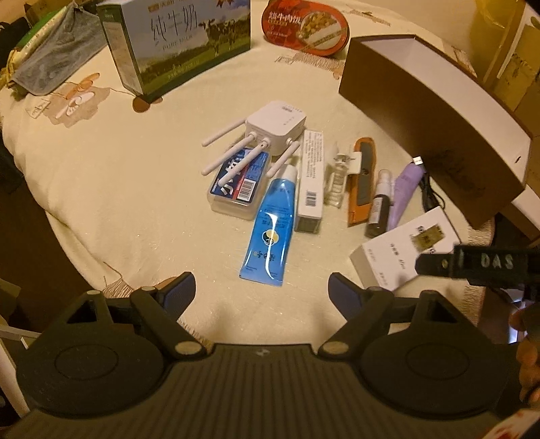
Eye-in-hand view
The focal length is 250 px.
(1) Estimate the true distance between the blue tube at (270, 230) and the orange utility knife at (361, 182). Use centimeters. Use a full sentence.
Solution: From the blue tube at (270, 230) to the orange utility knife at (361, 182) it is 13.3 centimeters.
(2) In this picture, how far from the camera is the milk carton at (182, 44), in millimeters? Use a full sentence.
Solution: The milk carton at (182, 44) appears at a camera distance of 359 millimeters.
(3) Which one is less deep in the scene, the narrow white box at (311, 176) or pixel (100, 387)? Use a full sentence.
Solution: Measured from the camera, the closer of the narrow white box at (311, 176) and pixel (100, 387) is pixel (100, 387).
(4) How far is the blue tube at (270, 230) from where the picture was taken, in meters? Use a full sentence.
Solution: Looking through the camera, the blue tube at (270, 230) is about 0.281 meters away.
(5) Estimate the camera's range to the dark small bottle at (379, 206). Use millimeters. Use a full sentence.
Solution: In camera coordinates, the dark small bottle at (379, 206) has a depth of 276 millimeters.
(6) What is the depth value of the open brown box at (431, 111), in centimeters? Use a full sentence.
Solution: The open brown box at (431, 111) sits 27.3 centimeters from the camera.
